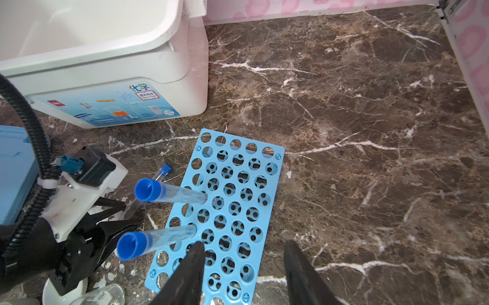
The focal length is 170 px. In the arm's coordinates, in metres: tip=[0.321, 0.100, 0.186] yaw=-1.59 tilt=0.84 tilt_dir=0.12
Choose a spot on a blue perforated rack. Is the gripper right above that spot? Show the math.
Blue perforated rack: at (235, 165)
Going straight down, the gripper lands at: (256, 234)
Offset right in the picture ≈ -0.026 m
Offset up in the picture ≈ 0.082 m
Picture right, in the arm's axes = (cos(yaw), sin(yaw)) = (cos(-1.59), sin(-1.59)) = (-0.019, -1.000)
Picture up, in the arm's axes = (-sin(yaw), cos(yaw)) = (1.000, -0.019)
Move = offset right * picture right + offset up * picture up = -0.026 * (-0.019, -1.000) + 0.082 * (1.000, -0.019) = (0.082, 0.024) m
New position = tip + move = (0.321, 0.100) + (0.082, 0.024) = (0.403, 0.124) m
Distance to move = sqrt(0.082^2 + 0.024^2) = 0.085 m
Lined up (within 0.02 m)? 0.085 >= 0.02, so no
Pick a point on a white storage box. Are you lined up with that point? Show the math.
White storage box: at (107, 62)
Going straight down, the gripper lands at: (256, 234)
Offset right in the picture ≈ -0.158 m
Offset up in the picture ≈ 0.176 m
Picture right, in the arm's axes = (cos(yaw), sin(yaw)) = (cos(-1.59), sin(-1.59)) = (-0.019, -1.000)
Picture up, in the arm's axes = (-sin(yaw), cos(yaw)) = (1.000, -0.019)
Move = offset right * picture right + offset up * picture up = -0.158 * (-0.019, -1.000) + 0.176 * (1.000, -0.019) = (0.179, 0.155) m
New position = tip + move = (0.321, 0.100) + (0.179, 0.155) = (0.500, 0.255) m
Distance to move = sqrt(0.179^2 + 0.155^2) = 0.237 m
Lined up (within 0.02 m)? 0.237 >= 0.02, so no
